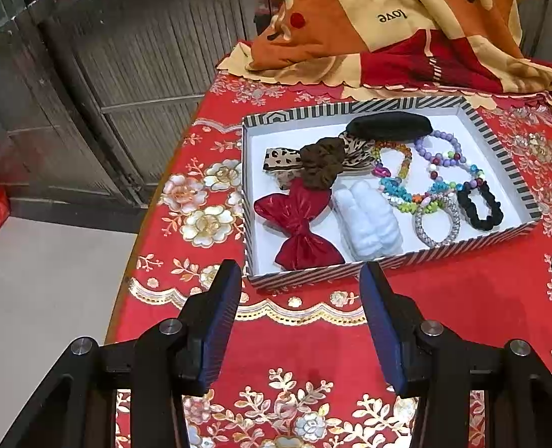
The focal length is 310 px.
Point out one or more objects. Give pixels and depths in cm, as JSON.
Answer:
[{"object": "black scrunchie", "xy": [480, 208], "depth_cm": 31.0}, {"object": "striped-rim white tray", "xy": [494, 241], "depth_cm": 27.4}, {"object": "white clip", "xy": [371, 226], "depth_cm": 28.3}, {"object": "brown scrunchie", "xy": [323, 162], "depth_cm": 32.4}, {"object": "red bow", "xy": [298, 227], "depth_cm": 30.8}, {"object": "black oval case", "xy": [389, 126], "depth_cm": 35.2}]

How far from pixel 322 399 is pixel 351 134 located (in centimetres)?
30.7

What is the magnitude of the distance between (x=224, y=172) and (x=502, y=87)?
504 millimetres

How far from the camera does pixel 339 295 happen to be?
288 mm

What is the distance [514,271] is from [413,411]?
18.6cm

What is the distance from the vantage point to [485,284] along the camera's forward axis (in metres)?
0.26

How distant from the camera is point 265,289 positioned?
11.85 inches

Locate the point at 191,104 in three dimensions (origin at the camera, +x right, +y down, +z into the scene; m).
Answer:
(-0.280, -0.380, 0.927)

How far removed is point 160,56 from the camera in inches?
30.41

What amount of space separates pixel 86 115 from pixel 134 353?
4.082 ft

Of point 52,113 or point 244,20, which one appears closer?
point 244,20

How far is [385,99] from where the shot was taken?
379 mm

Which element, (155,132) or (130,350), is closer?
(130,350)

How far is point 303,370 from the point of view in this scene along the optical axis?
255 mm

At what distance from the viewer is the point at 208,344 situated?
0.08 m

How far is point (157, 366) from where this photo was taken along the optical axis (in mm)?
68

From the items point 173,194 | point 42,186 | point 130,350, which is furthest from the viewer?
point 42,186

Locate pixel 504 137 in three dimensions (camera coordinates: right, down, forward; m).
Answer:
(0.351, -0.126, 0.367)
